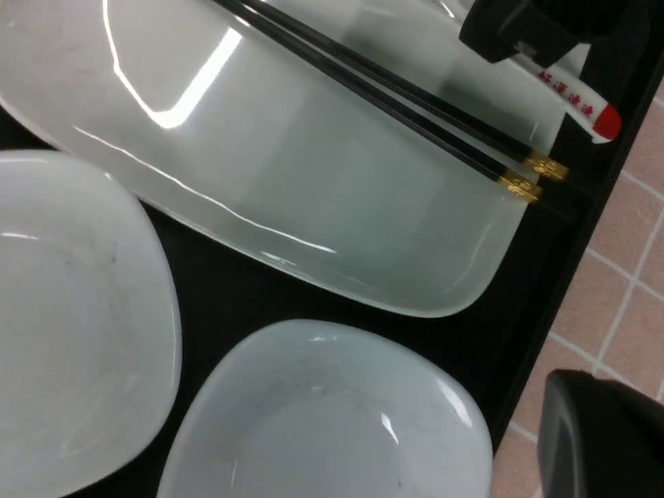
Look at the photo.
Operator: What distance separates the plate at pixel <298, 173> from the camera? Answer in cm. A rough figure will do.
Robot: Maybe 28 centimetres.
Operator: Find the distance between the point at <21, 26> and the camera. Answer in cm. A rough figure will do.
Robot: The camera is 25 centimetres from the point at <21, 26>.
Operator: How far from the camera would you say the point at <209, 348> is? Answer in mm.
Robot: I'd say 264 millimetres.
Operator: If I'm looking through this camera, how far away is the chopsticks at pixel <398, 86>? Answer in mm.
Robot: Approximately 282 millimetres.
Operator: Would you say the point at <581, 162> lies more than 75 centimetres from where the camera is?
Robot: no
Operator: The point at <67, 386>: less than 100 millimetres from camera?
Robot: no
